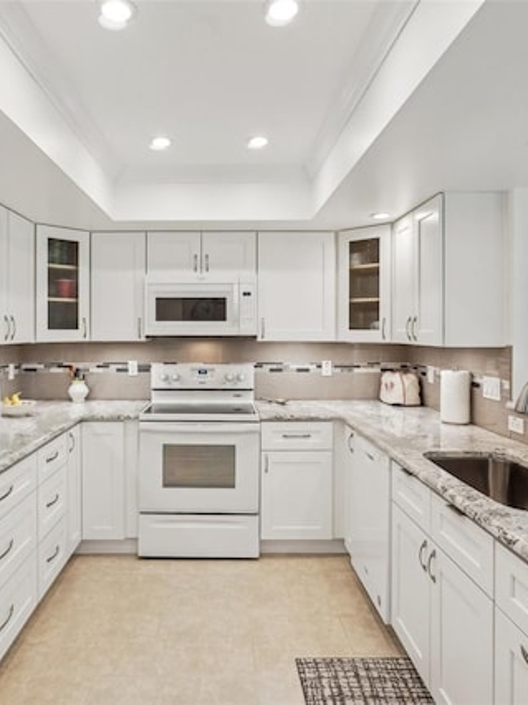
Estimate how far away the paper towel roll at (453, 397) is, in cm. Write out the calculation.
Edge pixels: (455, 370), (455, 424)
Real span ≈ 30.5 cm
Span in pixels = 424 - 370 = 54 px
Focal length ≈ 490 px
Depth = focal length × real span / span in pixels = 490 × 30.5 / 54 = 276.8 cm
